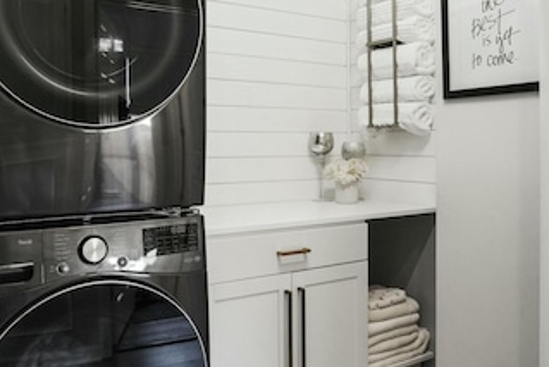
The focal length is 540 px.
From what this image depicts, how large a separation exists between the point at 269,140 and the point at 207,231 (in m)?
0.90

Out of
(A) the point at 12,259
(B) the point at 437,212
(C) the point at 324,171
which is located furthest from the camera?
(C) the point at 324,171

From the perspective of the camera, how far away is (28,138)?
141 centimetres

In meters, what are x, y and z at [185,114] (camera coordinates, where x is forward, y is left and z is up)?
(1.62, 0.27, 0.21)

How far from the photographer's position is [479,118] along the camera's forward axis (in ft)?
6.76

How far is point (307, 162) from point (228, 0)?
0.89m

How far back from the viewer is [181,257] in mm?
1616

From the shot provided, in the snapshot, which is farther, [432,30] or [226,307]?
[432,30]

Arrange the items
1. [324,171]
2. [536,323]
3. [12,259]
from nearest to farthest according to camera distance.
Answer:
[12,259] < [536,323] < [324,171]

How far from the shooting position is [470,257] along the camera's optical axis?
214 cm

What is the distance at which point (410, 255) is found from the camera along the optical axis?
272 cm

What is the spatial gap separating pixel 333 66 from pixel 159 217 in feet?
5.19

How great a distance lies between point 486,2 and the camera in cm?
201

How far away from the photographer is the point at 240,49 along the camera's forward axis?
2.57m

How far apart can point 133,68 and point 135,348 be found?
0.79 m

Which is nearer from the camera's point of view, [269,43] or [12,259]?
[12,259]

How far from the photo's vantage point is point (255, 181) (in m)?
2.64

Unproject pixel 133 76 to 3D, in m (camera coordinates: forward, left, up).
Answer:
(1.55, 0.41, 0.31)

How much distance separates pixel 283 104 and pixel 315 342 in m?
1.16

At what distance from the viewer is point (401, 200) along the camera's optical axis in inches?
102

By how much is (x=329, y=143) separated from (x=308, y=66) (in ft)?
1.36

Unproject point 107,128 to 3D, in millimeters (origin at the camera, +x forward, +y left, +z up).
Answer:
(1509, 462, 155)
